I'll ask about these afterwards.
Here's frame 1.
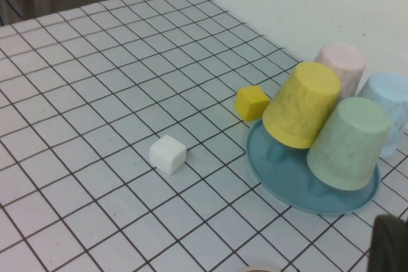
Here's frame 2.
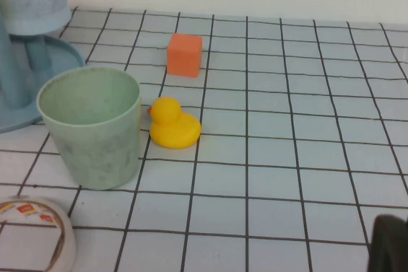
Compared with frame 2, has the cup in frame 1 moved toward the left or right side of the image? Right.
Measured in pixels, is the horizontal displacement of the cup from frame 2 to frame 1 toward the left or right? Right.
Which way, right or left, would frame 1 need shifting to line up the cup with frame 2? Left.
